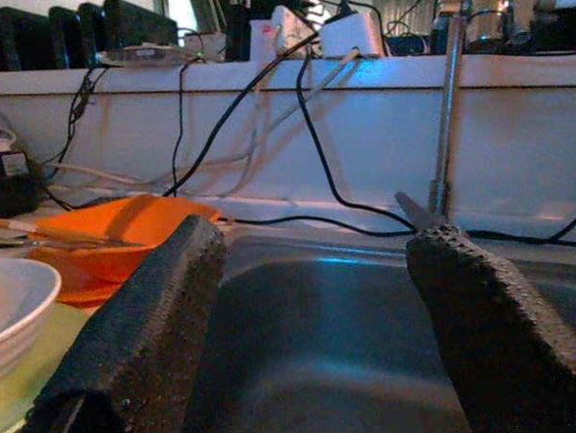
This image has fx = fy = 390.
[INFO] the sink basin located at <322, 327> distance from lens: 48.5 cm.
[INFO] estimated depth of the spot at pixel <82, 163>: 65.1 cm.
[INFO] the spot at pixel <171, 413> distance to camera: 6.7 cm.
